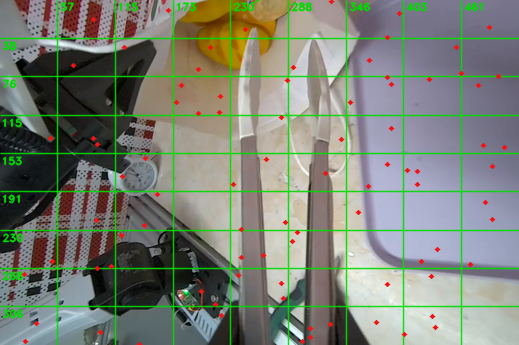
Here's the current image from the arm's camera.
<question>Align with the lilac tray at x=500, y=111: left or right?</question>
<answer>Right.</answer>
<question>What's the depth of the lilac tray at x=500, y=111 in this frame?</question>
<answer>Around 0.209 m.</answer>
